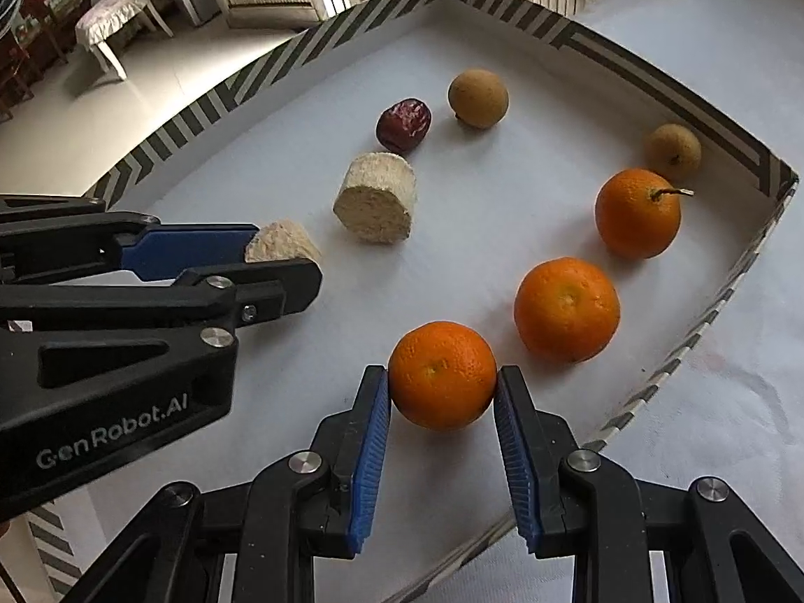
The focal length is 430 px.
the red date at (405, 122) or the tray at (265, 147) nearer to camera red date
In the real world, how wide is the orange at (440, 369) (millimeters)? Number only. 30
How far is the orange at (440, 369) from me, looking through this camera (millimeters)? Number only. 111
